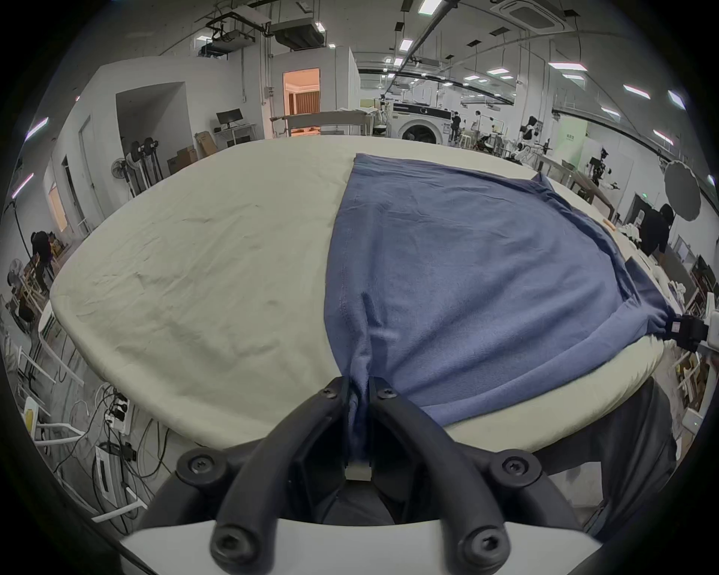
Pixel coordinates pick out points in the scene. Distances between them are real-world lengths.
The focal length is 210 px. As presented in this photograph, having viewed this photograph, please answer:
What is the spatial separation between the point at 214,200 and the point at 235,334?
0.265 meters

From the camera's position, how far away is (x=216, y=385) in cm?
9.2

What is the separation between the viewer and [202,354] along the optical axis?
10.2cm

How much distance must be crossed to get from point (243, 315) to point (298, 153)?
53.3 centimetres

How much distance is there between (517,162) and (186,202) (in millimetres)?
5643

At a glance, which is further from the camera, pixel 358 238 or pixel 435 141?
pixel 435 141

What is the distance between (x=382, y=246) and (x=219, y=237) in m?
0.163

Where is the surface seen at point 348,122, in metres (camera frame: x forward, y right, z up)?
(1.580, -0.104, 1.530)

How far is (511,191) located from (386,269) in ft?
1.343

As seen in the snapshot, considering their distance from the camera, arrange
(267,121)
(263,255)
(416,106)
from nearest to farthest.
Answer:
(263,255)
(416,106)
(267,121)

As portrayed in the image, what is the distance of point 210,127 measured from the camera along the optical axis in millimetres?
3450

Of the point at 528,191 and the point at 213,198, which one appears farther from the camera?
the point at 528,191

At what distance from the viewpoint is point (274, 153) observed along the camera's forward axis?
1.670 ft

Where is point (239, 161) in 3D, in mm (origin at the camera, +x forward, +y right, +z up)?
(472, -340, 357)

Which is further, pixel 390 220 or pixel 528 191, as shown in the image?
pixel 528 191

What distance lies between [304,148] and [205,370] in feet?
2.154

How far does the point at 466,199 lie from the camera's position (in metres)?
0.273

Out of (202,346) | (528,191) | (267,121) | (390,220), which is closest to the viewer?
(202,346)

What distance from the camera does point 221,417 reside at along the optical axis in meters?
0.081

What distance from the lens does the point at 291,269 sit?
153mm

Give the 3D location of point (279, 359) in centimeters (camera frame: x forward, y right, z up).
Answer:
(10.7, -4.4, -3.9)

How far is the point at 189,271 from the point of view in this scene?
0.148 m

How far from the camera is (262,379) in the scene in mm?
98
